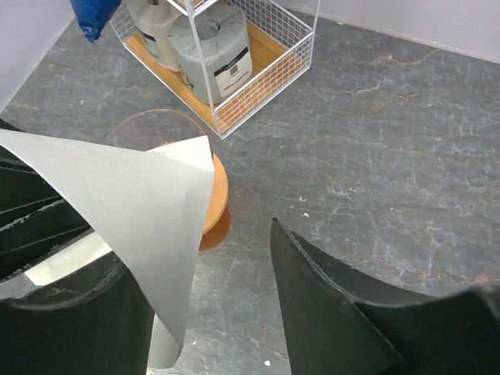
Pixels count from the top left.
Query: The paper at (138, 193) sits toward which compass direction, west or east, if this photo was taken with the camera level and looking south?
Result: East.
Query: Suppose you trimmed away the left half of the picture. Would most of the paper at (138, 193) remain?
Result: No.
